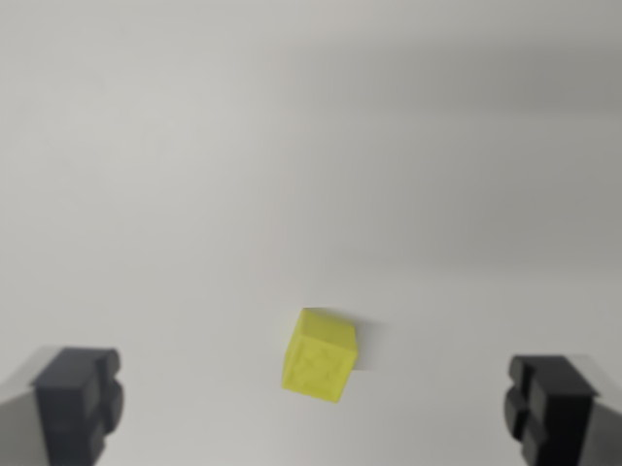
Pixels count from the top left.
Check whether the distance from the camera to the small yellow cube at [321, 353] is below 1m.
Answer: Yep.
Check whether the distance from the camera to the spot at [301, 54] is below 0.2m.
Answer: Nope.
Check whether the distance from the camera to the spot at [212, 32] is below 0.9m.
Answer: Yep.
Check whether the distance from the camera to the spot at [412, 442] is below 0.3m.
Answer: Nope.
